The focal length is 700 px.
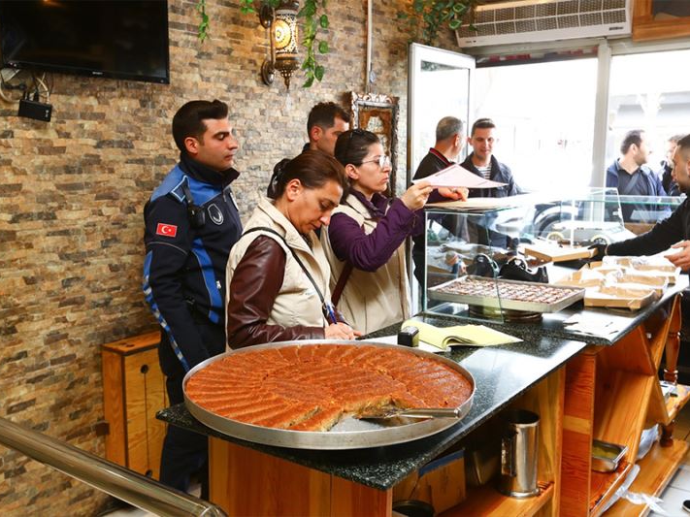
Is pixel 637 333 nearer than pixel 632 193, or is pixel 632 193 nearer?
pixel 637 333

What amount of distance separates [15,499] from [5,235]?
3.91ft

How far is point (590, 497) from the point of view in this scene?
8.82 ft

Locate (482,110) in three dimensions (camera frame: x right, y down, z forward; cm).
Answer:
(137, -148, 699)

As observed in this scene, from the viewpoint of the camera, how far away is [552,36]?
6.15m

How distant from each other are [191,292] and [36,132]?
1.03 metres

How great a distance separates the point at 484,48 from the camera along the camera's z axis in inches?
260

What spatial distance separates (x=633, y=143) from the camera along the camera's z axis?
5.85 meters

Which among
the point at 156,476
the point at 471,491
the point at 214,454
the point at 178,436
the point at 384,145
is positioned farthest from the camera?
the point at 384,145

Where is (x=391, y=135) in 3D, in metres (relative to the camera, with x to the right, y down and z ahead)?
(0.38, -0.99, 5.65)

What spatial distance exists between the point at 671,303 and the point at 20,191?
3.20 m

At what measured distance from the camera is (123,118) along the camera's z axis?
11.5ft

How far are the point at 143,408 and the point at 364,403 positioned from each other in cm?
211

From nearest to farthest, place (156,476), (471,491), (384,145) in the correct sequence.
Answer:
(471,491), (156,476), (384,145)

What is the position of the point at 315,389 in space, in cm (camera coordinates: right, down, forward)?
(-7, 33, 177)

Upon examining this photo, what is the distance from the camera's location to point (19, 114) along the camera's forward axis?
303cm

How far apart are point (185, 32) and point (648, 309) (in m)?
2.75

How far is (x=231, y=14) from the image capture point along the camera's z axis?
13.7 ft

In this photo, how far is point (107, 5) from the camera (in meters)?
3.29

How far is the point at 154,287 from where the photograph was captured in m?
2.79

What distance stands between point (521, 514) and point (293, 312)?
3.16ft

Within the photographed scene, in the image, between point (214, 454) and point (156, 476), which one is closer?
point (214, 454)

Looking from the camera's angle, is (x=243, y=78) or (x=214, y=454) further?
(x=243, y=78)
